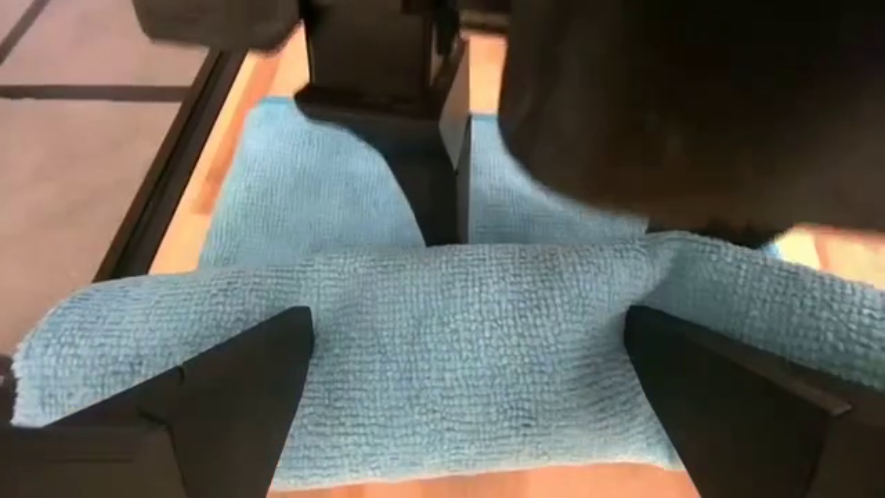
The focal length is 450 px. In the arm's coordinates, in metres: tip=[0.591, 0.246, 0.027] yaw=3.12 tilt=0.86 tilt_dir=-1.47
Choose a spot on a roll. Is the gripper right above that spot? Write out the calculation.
Roll: at (470, 332)
Going straight down, the gripper lands at: (486, 330)
Gap right in the picture ≈ -0.004 m
Gap up in the picture ≈ 0.000 m
Picture right, in the arm's axes = (cos(yaw), sin(yaw)) = (cos(3.12), sin(3.12)) = (-1.000, 0.022)
Picture up, in the arm's axes = (-sin(yaw), cos(yaw)) = (-0.022, -1.000)
Move = gap right * picture right + gap up * picture up = -0.004 * (-1.000, 0.022) + 0.000 * (-0.022, -1.000) = (0.004, 0.000) m
New position = tip + move = (0.591, 0.246) + (0.004, 0.000) = (0.595, 0.246) m
Length of the move = sqrt(0.004^2 + 0.000^2) = 0.004 m
Lined up (within 0.02 m)? 0.004 < 0.02, so yes
